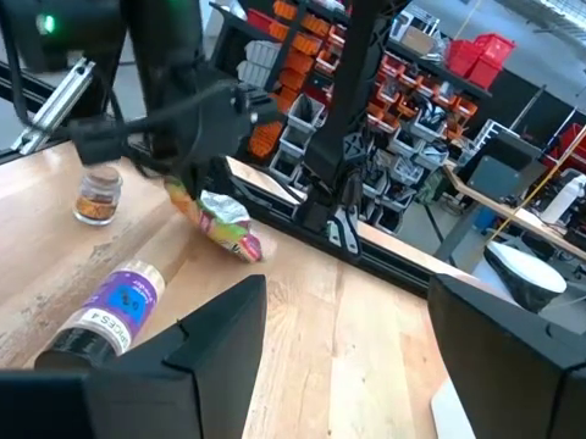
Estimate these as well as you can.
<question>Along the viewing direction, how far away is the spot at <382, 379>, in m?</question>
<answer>0.42</answer>
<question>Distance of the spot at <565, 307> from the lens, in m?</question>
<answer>3.35</answer>
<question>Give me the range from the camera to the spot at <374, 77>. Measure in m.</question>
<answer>0.47</answer>
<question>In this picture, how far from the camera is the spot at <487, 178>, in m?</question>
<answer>2.06</answer>
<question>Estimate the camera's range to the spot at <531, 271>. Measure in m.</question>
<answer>1.95</answer>
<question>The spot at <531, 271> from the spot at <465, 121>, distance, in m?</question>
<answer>0.85</answer>
